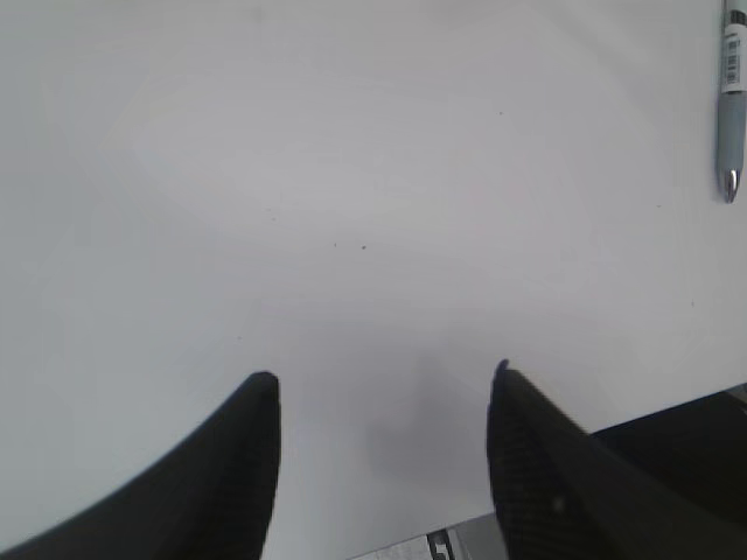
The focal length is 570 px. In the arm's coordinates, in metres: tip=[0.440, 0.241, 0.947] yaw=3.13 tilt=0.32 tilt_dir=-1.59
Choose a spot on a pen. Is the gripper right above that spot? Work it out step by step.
Pen: at (732, 102)
Where the gripper would land: (378, 304)
Error right in the picture ~ 0.179 m
Error up in the picture ~ 0.105 m
Picture right, in the arm's axes = (cos(yaw), sin(yaw)) = (cos(3.13), sin(3.13)) = (-1.000, 0.012)
Picture up, in the arm's axes = (-sin(yaw), cos(yaw)) = (-0.012, -1.000)
Move = error right * picture right + error up * picture up = 0.179 * (-1.000, 0.012) + 0.105 * (-0.012, -1.000) = (-0.180, -0.103) m
Target = tip + move = (0.440, 0.241) + (-0.180, -0.103) = (0.260, 0.138) m
Distance to move = sqrt((-0.180)**2 + (-0.103)**2) = 0.207 m
Lined up (within 0.02 m)? 0.207 >= 0.02, so no
